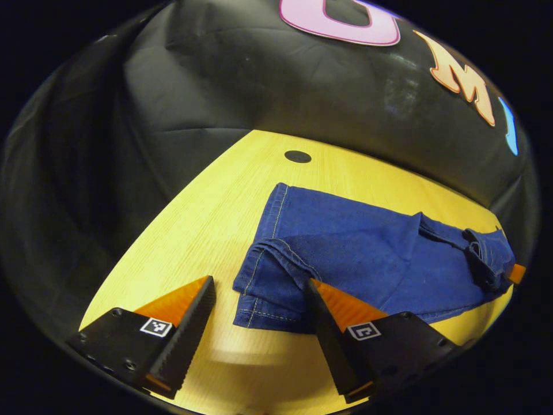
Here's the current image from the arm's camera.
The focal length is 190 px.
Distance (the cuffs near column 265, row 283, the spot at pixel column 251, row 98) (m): 0.440
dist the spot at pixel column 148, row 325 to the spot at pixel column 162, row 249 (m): 0.120
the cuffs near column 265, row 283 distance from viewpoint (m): 0.140
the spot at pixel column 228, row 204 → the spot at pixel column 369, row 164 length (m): 0.345
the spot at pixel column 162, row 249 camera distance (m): 0.161
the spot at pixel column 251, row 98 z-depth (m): 0.372
